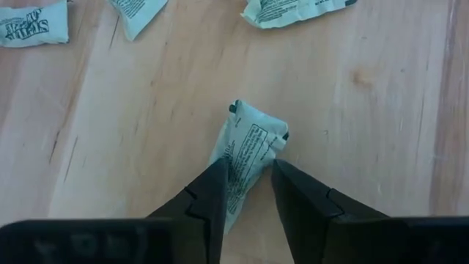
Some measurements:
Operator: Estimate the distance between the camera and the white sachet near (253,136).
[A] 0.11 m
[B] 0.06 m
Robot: A
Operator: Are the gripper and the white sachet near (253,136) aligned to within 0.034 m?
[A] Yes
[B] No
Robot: A
